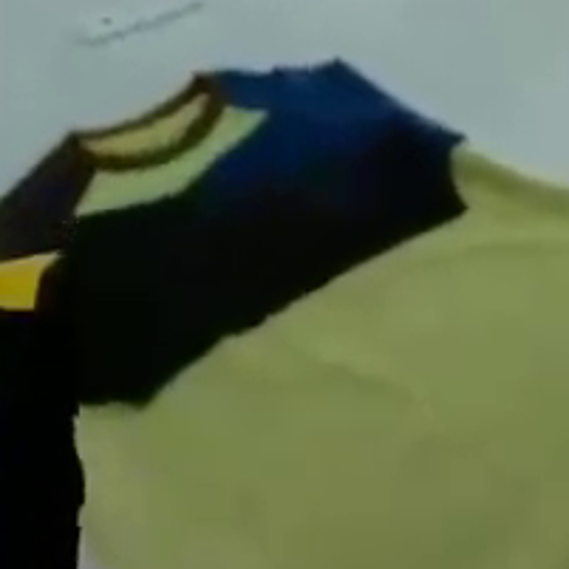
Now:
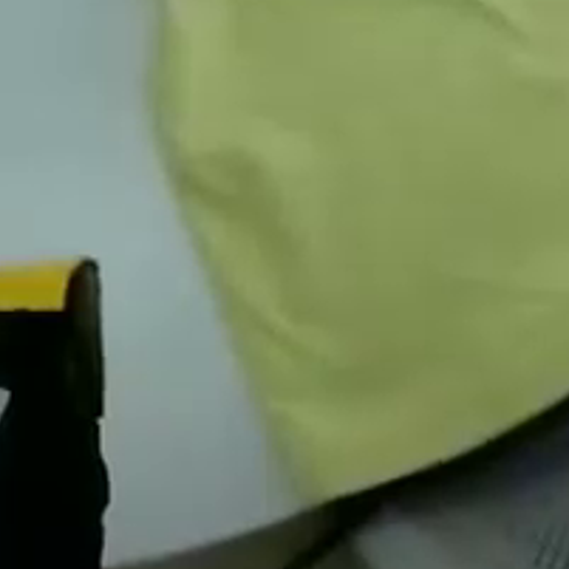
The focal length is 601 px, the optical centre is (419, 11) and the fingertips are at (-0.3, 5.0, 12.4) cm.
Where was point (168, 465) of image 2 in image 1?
out of view
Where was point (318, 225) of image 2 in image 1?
out of view
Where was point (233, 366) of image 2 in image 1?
out of view
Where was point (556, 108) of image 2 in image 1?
[454, 454]
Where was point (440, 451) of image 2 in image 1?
out of view
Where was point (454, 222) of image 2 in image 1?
out of view
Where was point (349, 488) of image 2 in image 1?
out of view
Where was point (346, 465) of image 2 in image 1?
out of view
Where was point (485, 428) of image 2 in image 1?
out of view
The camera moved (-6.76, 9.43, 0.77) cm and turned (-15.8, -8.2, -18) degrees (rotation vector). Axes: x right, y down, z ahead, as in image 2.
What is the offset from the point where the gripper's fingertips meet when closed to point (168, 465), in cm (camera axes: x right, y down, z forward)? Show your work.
In image 1: out of view, so can't triangulate
Depth ≈ 13.3 cm
Right of the camera ≈ -7.7 cm
Down from the camera ≈ 14.0 cm
Offset = (right, down, depth) − fingertips = (-7.7, 14.0, 13.3) − (-0.3, 5.0, 12.4) = (-7.4, 9.0, 0.9) cm
Would closing now pinch that exact spot? no
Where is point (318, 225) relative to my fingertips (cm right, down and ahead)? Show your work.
In image 1: out of view, so can't triangulate
Depth ≈ 20.3 cm
Right of the camera ≈ -3.6 cm
Down from the camera ≈ 7.6 cm
Offset = (right, down, depth) − fingertips = (-3.6, 7.6, 20.3) − (-0.3, 5.0, 12.4) = (-3.3, 2.6, 7.9) cm
Would closing now pinch that exact spot? no
